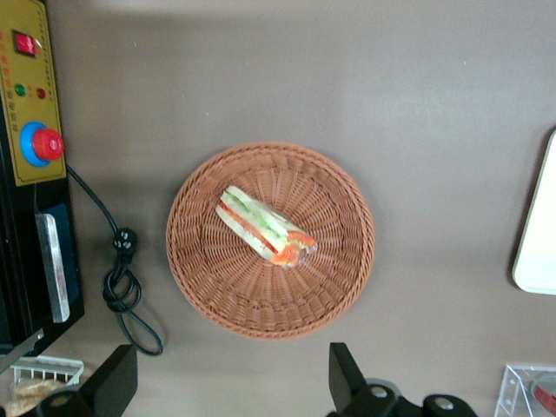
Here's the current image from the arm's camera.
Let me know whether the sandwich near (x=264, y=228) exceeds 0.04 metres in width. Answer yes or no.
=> Yes
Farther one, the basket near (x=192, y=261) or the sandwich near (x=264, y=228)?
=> basket
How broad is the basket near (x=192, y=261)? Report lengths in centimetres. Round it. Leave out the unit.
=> 29
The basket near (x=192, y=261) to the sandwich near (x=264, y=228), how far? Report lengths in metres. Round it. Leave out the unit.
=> 0.15
